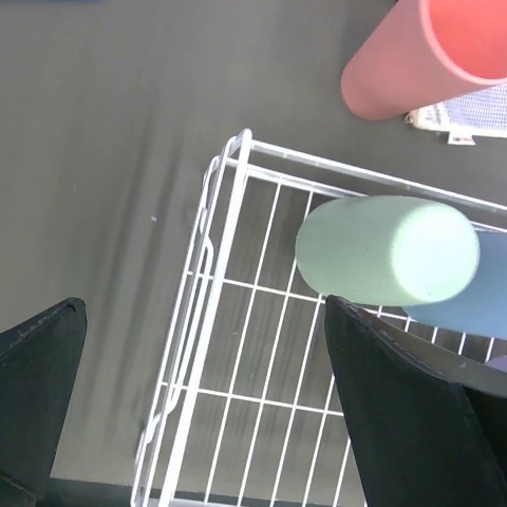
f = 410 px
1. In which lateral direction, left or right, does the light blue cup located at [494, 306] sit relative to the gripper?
right
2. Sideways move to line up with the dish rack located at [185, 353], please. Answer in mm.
left 14 millimetres
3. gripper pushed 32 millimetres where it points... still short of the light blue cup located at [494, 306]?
yep
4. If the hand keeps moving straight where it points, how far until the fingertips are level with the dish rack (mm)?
approximately 70 millimetres
